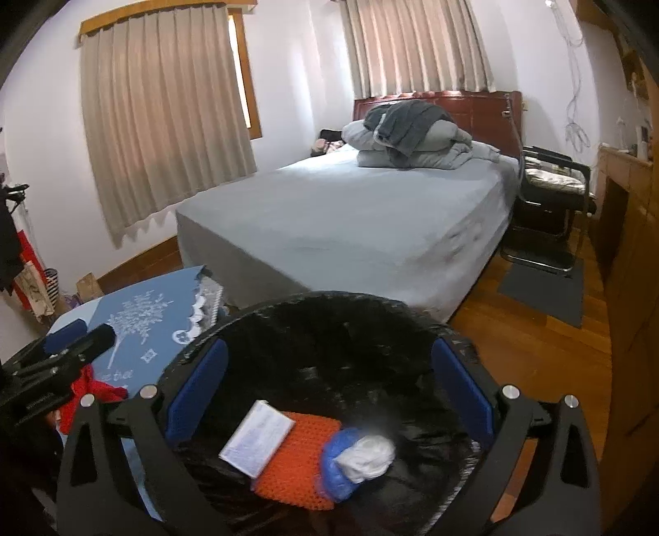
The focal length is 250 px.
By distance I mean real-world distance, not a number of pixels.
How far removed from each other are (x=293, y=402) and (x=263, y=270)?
0.409 metres

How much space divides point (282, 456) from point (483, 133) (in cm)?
227.0

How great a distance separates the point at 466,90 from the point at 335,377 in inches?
90.07

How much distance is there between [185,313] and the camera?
37.8 cm

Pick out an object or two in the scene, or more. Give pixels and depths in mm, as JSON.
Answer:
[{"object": "grey bed", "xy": [350, 215], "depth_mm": 725}, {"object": "black woven bin", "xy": [330, 330], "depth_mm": 322}, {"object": "wooden floor", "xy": [536, 342], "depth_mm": 687}]

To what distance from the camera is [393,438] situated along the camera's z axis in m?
0.241

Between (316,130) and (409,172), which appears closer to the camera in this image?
(409,172)

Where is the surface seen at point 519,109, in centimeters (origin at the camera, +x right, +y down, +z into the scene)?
(142.5, -121.7, 120.6)

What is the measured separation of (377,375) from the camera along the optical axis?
0.306 meters

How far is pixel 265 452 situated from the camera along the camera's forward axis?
233 mm

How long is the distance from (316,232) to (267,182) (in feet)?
3.215

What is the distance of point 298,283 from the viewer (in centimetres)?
53.1

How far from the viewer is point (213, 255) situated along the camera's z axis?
3.425 ft

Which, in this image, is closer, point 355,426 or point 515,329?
point 355,426

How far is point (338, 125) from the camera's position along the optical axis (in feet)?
8.764

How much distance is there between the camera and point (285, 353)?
0.320 m

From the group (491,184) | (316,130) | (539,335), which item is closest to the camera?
(539,335)

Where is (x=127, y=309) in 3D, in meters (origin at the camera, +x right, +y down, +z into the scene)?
(-0.428, 0.083, 0.398)
